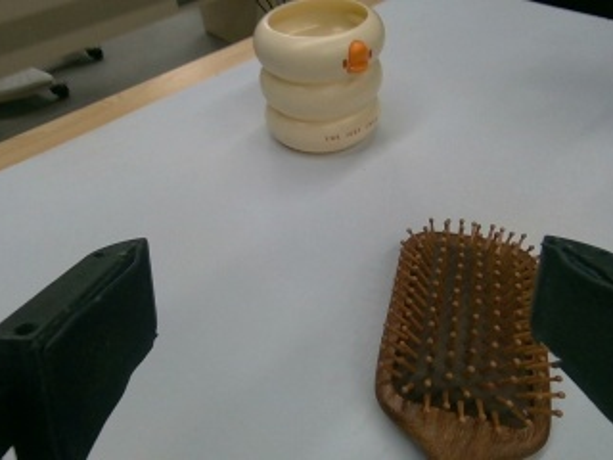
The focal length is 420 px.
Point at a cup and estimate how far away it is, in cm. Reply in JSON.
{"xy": [318, 41], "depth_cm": 29.1}
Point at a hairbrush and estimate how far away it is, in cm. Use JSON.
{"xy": [464, 378], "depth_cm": 19.5}
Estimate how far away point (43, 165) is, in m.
0.385
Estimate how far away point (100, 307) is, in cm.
7.2
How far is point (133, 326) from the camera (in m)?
0.082
